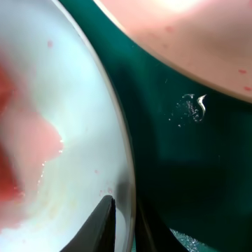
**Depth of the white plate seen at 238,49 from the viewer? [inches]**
about 2.9 in

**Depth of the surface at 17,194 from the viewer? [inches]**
about 5.1 in

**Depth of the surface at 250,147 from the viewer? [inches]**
about 3.2 in

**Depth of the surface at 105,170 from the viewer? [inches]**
about 4.0 in

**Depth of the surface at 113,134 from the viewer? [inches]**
about 3.8 in

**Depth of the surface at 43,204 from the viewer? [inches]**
about 4.8 in

